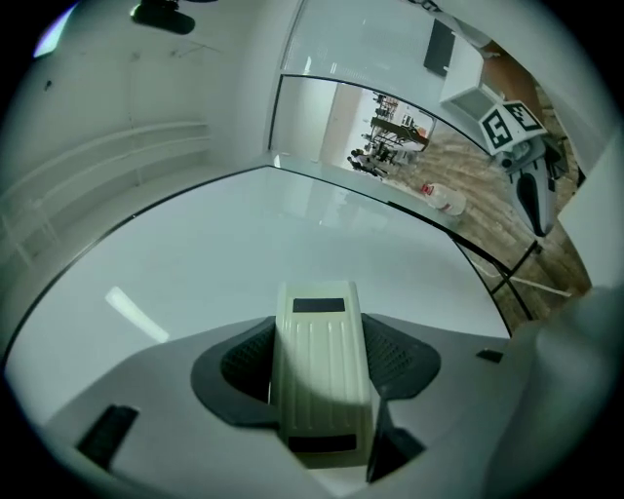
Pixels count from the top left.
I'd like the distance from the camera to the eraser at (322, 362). 65 millimeters
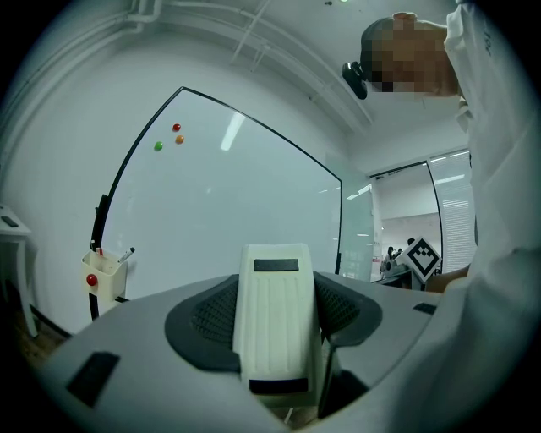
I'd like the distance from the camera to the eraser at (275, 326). 63 millimeters
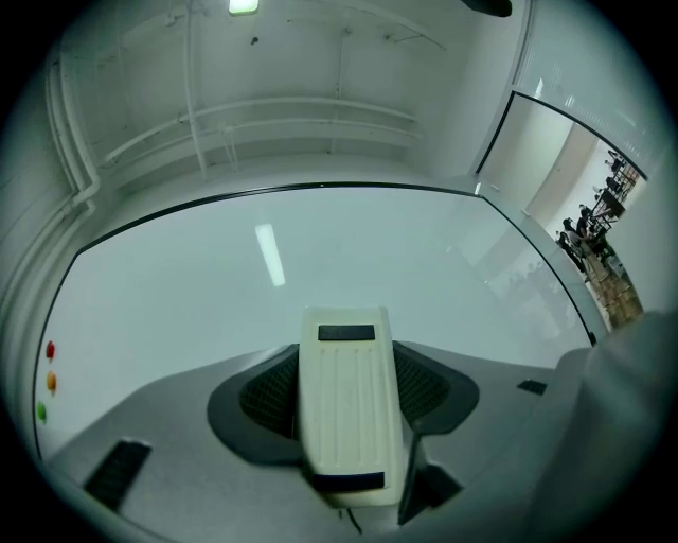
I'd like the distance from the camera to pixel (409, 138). 1600 millimeters
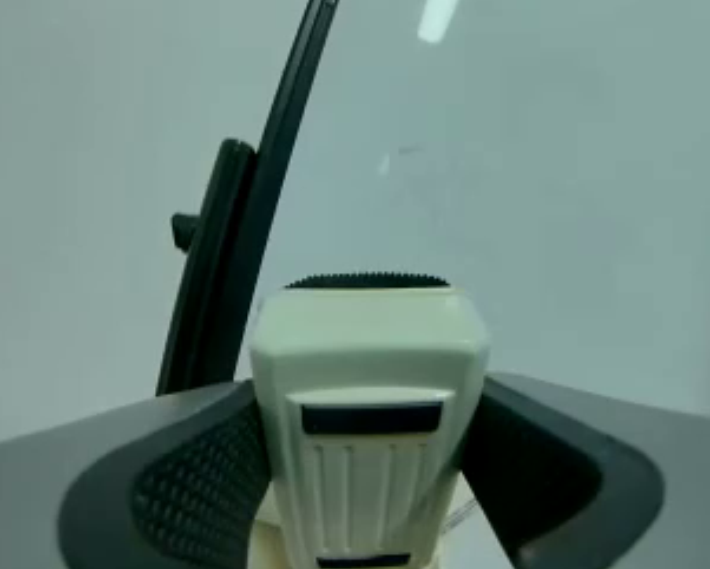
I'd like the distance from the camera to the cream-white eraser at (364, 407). 73 millimeters
